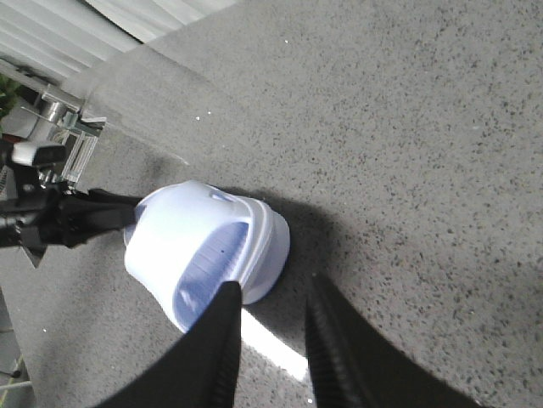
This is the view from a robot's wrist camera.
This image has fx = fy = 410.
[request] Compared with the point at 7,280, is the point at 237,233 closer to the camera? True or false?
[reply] True.
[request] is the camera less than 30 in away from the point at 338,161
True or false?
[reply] True.
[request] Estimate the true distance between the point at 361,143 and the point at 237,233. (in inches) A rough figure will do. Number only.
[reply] 5
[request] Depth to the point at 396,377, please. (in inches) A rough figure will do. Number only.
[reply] 3
